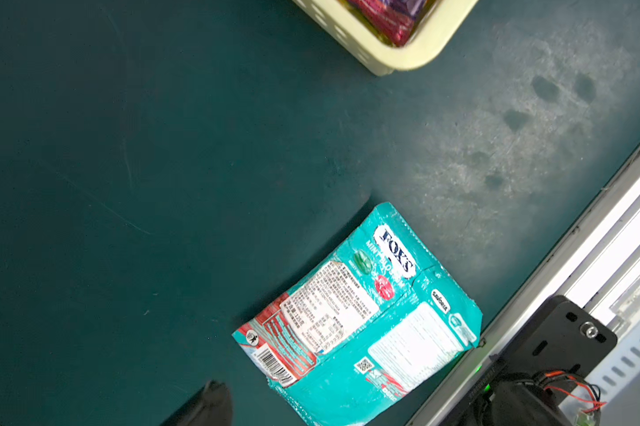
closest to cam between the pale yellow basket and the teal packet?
pale yellow basket
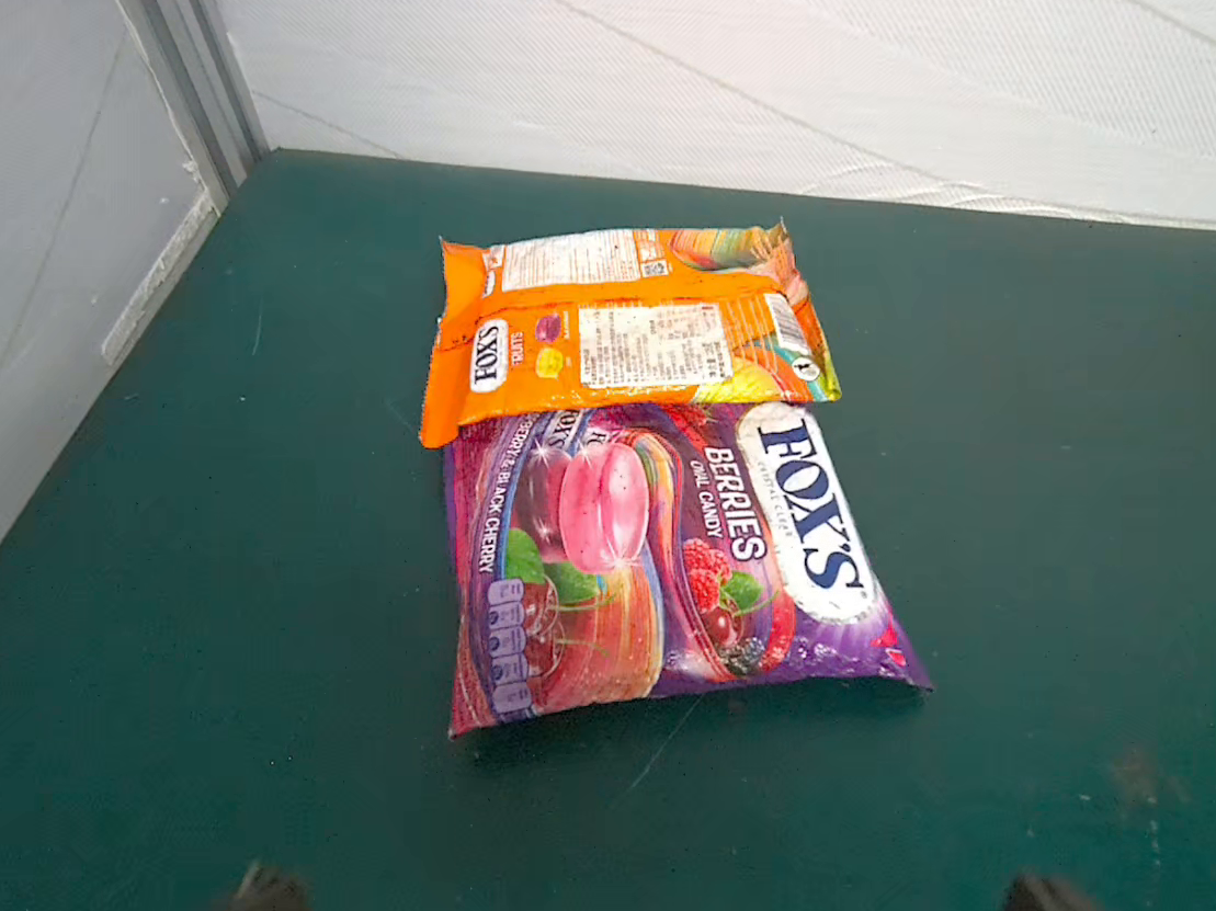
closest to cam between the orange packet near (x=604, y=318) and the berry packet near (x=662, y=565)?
berry packet
